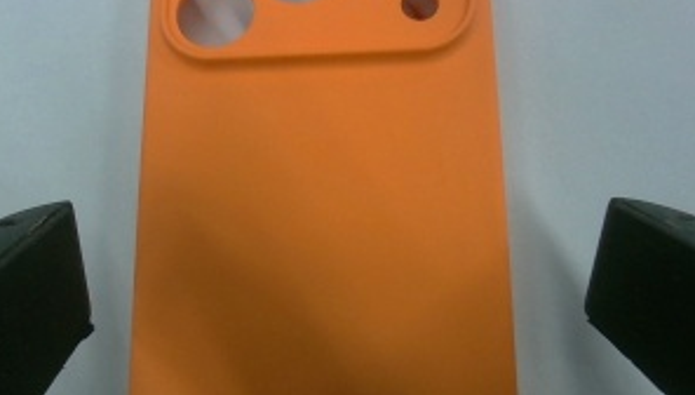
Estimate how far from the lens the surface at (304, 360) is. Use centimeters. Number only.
9.5
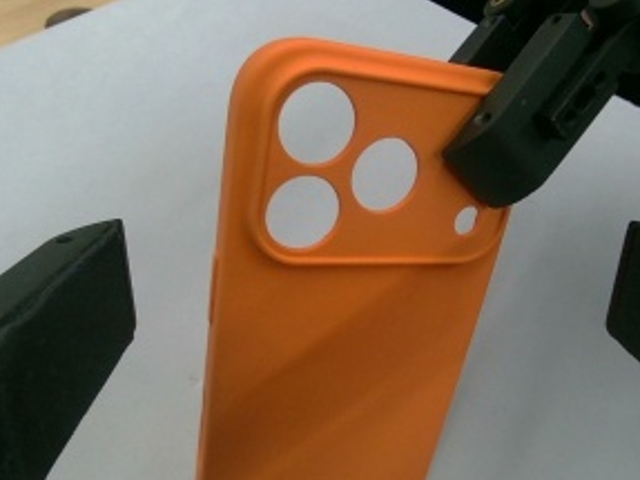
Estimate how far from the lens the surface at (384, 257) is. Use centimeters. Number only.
11.2
